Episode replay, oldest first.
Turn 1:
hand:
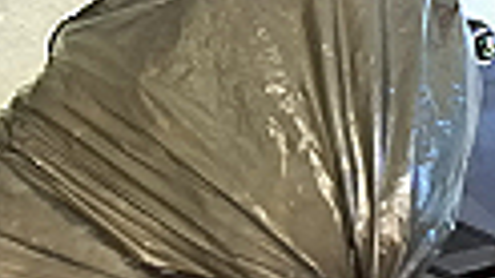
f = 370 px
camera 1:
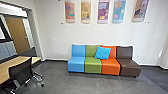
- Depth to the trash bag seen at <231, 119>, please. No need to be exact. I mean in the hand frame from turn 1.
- ~14 cm.
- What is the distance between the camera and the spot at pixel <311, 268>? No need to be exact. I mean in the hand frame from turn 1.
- ~12 cm.
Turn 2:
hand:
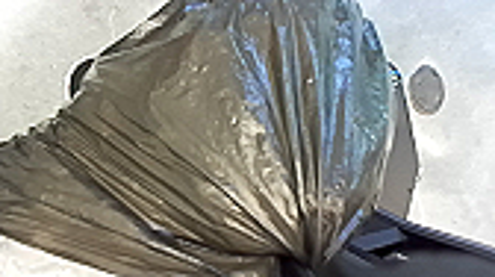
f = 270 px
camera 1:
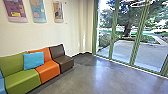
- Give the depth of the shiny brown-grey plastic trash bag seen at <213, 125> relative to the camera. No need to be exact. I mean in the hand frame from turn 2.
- ~14 cm.
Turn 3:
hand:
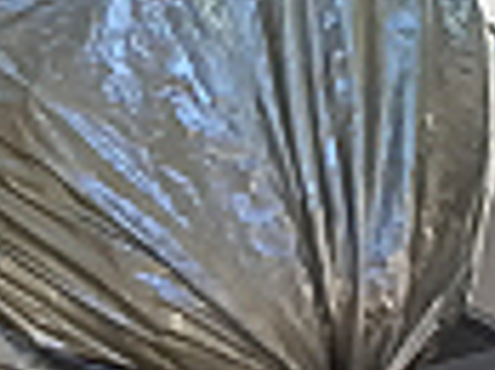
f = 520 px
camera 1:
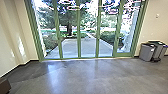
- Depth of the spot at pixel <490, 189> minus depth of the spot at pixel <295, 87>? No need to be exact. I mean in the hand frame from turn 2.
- ~107 cm.
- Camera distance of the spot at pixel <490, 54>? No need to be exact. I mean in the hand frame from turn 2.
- ~123 cm.
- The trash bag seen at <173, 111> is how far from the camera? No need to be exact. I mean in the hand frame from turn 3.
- ~14 cm.
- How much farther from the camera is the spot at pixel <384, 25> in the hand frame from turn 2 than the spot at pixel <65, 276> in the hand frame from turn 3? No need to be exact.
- 89 cm.
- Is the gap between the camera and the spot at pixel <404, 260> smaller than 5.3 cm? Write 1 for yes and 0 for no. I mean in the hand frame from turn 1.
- 0
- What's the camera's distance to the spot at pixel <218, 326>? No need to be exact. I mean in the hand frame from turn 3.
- ~12 cm.
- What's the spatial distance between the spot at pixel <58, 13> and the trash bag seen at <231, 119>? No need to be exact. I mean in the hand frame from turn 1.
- ~68 cm.
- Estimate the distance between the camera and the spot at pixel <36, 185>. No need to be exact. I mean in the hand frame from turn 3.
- ~14 cm.
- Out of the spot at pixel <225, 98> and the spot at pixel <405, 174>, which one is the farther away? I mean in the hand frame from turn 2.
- The spot at pixel <405, 174>.
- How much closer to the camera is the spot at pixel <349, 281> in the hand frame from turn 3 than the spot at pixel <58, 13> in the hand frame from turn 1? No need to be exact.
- 56 cm.
